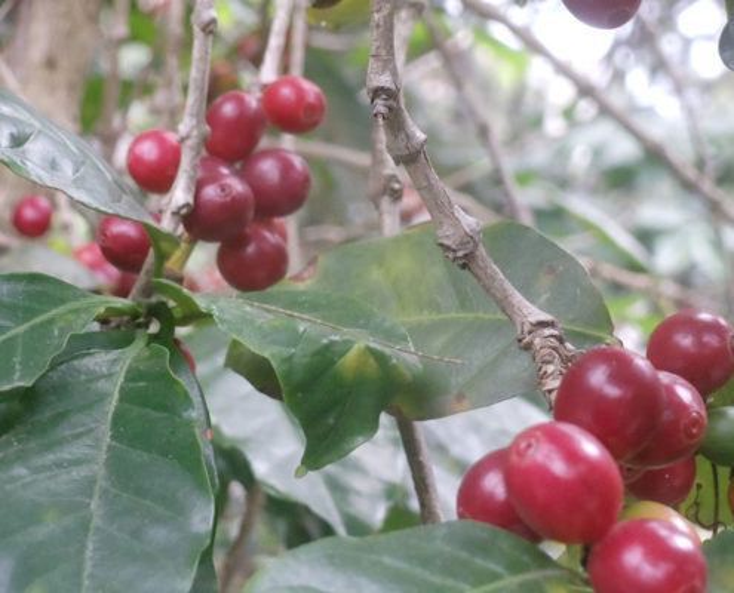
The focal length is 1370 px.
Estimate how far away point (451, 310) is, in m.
0.24
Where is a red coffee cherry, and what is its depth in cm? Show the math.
Pixel: (564, 482)
Edges: (522, 432), (604, 532)
Apparent span = √((604 − 522)² + (532 − 432)²) = 129 px
Physical span ≈ 1.7 cm
Distance = focal length × physical span / apparent span = 1370 × 1.7 / 129 = 18.1 cm
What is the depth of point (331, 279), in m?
0.25
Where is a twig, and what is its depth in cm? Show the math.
Pixel: (479, 120)
Edges: (427, 11), (530, 226)
Apparent span = √((530 − 427)² + (226 − 11)²) = 238 px
Physical span ≈ 6.7 cm
Distance = focal length × physical span / apparent span = 1370 × 6.7 / 238 = 38.6 cm
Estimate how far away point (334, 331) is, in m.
0.22
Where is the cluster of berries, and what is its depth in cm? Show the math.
Pixel: (227, 186)
Edges: (106, 277), (322, 97)
Apparent span = √((322 − 106)² + (277 − 97)²) = 281 px
Physical span ≈ 5.4 cm
Distance = focal length × physical span / apparent span = 1370 × 5.4 / 281 = 26.3 cm
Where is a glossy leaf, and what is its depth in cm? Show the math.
Pixel: (359, 470)
Edges: (214, 423), (543, 420)
Apparent span = √((543 − 214)² + (423 − 420)²) = 329 px
Physical span ≈ 6.8 cm
Distance = focal length × physical span / apparent span = 1370 × 6.8 / 329 = 28.3 cm
